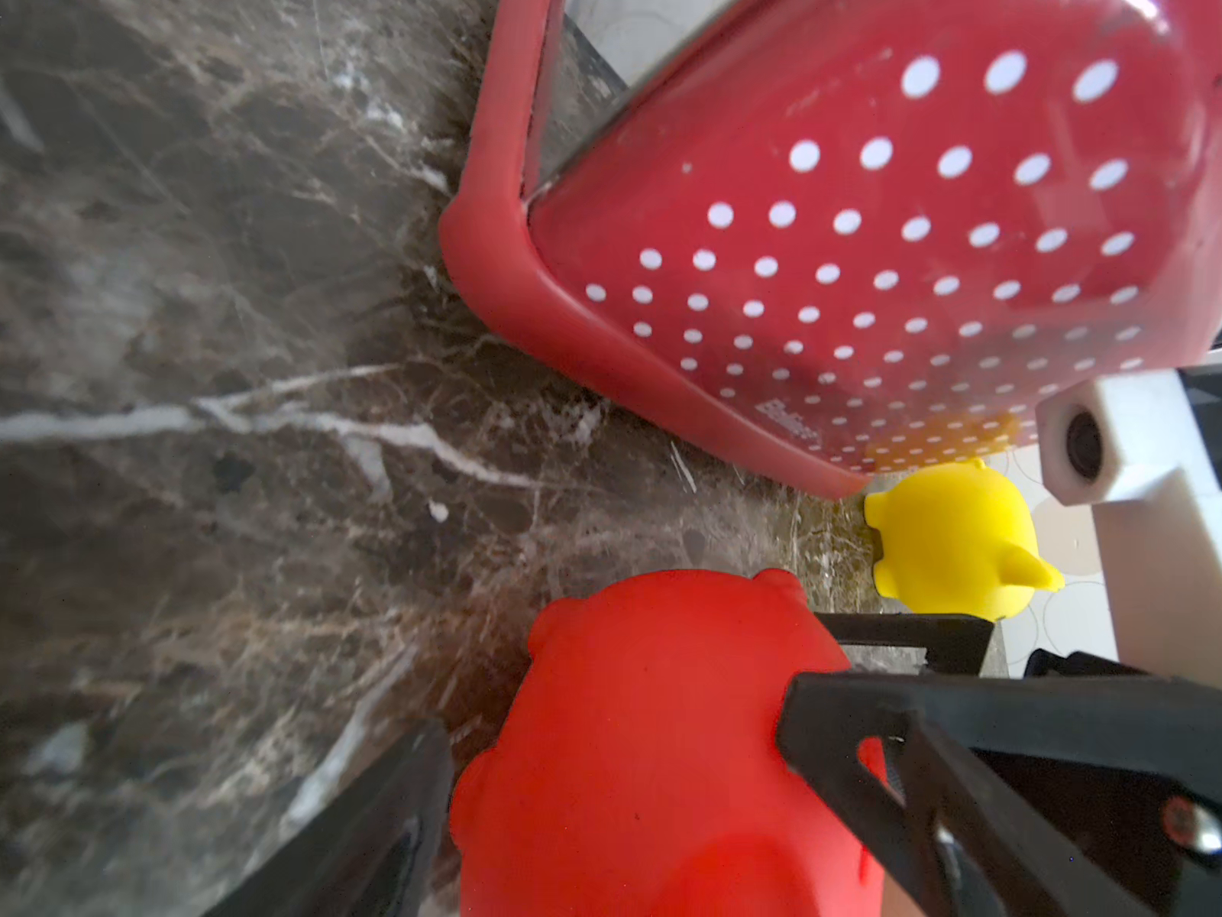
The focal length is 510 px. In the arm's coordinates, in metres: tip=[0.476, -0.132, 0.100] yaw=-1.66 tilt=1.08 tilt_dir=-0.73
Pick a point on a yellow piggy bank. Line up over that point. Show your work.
Yellow piggy bank: at (952, 520)
Where the gripper would land: (618, 739)
Offset right in the image: about 0.309 m
Offset up in the image: about 0.090 m
Image right, in the arm's axes = (cos(yaw), sin(yaw)) = (cos(-1.66), sin(-1.66)) = (-0.089, -0.996)
Image up, in the arm's axes = (-sin(yaw), cos(yaw)) = (0.996, -0.089)
Move = offset right * image right + offset up * image up = 0.309 * (-0.089, -0.996) + 0.090 * (0.996, -0.089) = (0.062, -0.316) m
Target = tip + move = (0.476, -0.132) + (0.062, -0.316) = (0.538, -0.448) m
Distance to move = sqrt(0.062^2 + (-0.316)^2) = 0.322 m
Lined up before moving (within 0.02 m)? 0.322 >= 0.02, so no
